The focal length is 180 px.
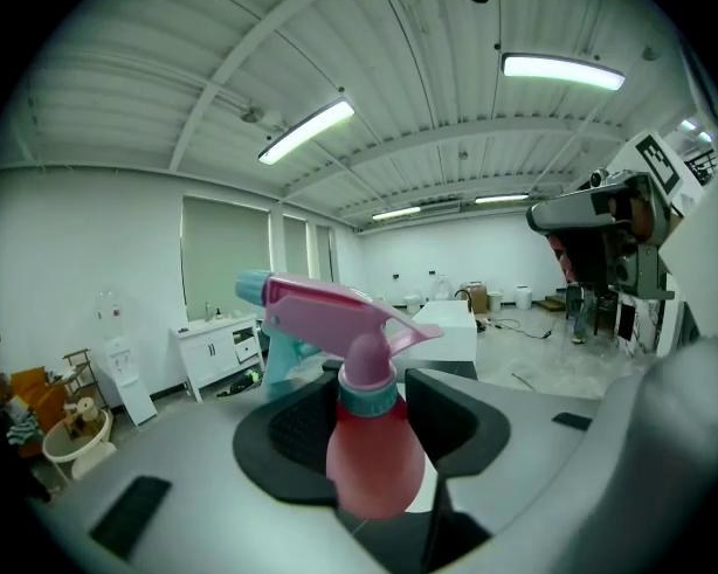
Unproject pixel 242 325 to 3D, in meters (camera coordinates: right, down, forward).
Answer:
(-1.477, 0.485, 1.994)

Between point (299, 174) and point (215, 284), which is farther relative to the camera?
point (299, 174)

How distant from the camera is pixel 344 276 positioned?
4744 millimetres

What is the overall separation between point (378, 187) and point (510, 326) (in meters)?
3.615

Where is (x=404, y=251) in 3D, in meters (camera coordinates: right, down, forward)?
(1.301, -1.023, 4.971)

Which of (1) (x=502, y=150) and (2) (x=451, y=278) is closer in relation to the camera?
(1) (x=502, y=150)

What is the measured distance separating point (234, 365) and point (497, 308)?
17.248 ft

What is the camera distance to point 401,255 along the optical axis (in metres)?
5.021

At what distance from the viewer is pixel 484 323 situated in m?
2.924

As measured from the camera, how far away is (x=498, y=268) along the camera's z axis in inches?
152.40

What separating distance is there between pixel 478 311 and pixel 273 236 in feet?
15.147

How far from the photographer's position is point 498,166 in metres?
2.185

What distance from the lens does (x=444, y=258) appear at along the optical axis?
450.2cm

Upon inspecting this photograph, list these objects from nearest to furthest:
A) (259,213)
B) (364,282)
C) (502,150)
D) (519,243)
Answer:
(502,150) < (259,213) < (519,243) < (364,282)

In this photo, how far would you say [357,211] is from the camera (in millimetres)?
3968

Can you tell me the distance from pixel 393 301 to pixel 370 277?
1.039 metres

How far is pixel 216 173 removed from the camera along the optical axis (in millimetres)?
1784
